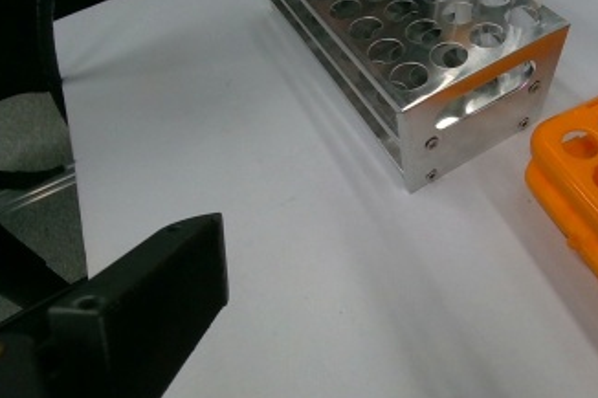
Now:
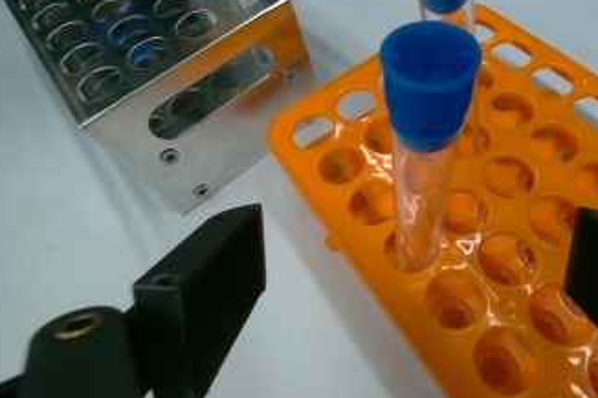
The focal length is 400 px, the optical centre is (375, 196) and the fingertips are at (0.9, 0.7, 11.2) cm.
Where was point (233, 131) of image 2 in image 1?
[477, 128]
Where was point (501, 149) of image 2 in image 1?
out of view
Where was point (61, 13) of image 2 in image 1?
[355, 7]
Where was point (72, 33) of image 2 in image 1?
[370, 27]
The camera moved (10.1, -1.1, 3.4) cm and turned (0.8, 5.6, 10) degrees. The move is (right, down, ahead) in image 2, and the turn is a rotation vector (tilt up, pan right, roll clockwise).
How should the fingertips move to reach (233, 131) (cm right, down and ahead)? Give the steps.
In image 1: (477, 128)
Lens distortion: small
Without the rotation = (477, 128) rotated by (-0.8, -5.6, -10) degrees = (424, 122)
Parallax in x = 424 − 233 = 191 px
Pixels from centre = 424 − 375 = 49 px
Depth = (focal length × move right − pixels from centre × move ahead) ÷ parallax = (400 × 10.1 − 49 × 3.4) ÷ 191 = (4040 − 166.6) ÷ 191 = 3873.4 ÷ 191 = 20.3 cm
Right of the camera = (x − centre x) × depth ÷ focal length = (233 − 375) × 20.3 ÷ 400 = -7.2 cm
Down from the camera = (y − centre y) × depth ÷ focal length = (131 − 196) × 20.3 ÷ 400 = -3.3 cm
Offset = (right, down, depth) − fingertips = (-7.2, -3.3, 20.3) − (0.9, 0.7, 11.2) = (-8.1, -4.0, 9.1) cm
Would the fingertips close on that exact spot? no
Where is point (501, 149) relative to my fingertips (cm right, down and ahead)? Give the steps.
In image 1: out of view, so can't triangulate
Depth ≈ 15.0 cm
Right of the camera = (x − centre x) × depth ÷ focal length = (501 − 375) × 15.0 ÷ 400 = 4.7 cm
Down from the camera = (y − centre y) × depth ÷ focal length = (149 − 196) × 15.0 ÷ 400 = -1.8 cm
Offset = (right, down, depth) − fingertips = (4.7, -1.8, 15.0) − (0.9, 0.7, 11.2) = (3.8, -2.5, 3.8) cm
Would the fingertips close on that exact spot? no
